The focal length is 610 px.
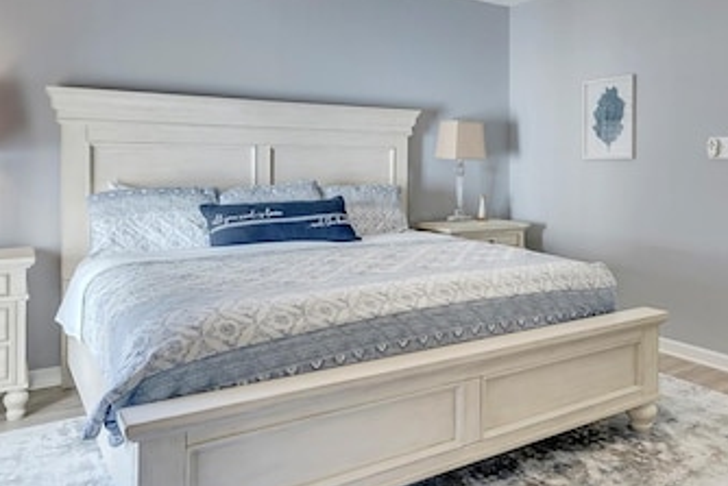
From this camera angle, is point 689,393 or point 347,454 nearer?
point 347,454

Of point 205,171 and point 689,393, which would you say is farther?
point 205,171

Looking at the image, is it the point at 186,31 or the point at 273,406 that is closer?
the point at 273,406

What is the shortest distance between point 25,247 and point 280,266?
1627mm

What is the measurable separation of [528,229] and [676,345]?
4.81 ft

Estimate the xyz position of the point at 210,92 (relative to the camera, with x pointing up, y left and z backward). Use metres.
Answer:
(0.92, 0.90, -3.87)

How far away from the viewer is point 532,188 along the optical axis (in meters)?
4.65

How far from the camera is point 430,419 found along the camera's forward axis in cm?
209

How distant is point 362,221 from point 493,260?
1.27 m

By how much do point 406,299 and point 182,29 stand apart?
2512 millimetres

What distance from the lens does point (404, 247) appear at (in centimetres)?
308

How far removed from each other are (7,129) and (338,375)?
99.3 inches

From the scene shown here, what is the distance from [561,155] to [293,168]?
1.93 metres

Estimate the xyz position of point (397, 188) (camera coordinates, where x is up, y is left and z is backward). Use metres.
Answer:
(0.37, -0.24, -4.11)

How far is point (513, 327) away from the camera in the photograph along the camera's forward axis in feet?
7.50

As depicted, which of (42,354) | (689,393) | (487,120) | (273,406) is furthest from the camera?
(487,120)

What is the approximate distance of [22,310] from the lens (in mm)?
3189

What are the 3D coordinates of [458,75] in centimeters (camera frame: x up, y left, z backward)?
(130, -74, -458)

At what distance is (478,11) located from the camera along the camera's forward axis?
4591mm

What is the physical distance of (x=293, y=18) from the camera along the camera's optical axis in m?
4.01

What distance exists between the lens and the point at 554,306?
93.0 inches

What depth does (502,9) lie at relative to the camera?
4.68 meters

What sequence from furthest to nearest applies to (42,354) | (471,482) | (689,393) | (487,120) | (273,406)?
1. (487,120)
2. (42,354)
3. (689,393)
4. (471,482)
5. (273,406)
